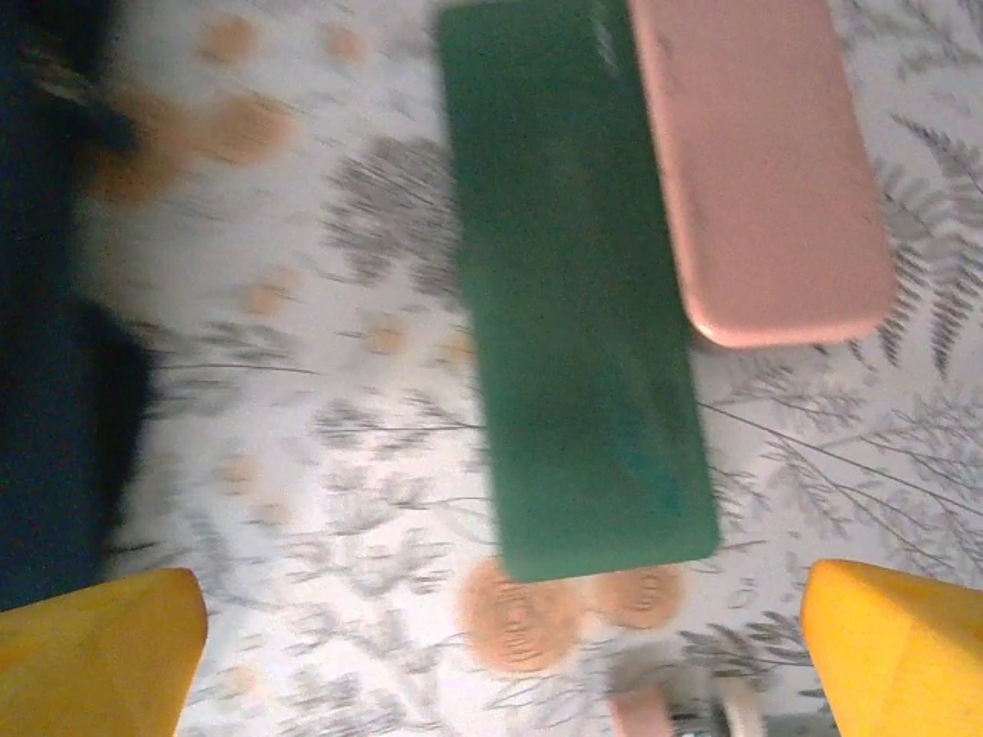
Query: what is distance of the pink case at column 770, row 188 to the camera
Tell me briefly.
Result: It's 191 mm away.
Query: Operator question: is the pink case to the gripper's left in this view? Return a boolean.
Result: false
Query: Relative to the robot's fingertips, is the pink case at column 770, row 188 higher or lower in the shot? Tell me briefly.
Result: The pink case at column 770, row 188 is higher in the shot.
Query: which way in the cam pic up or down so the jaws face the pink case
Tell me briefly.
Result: Camera frame says up.
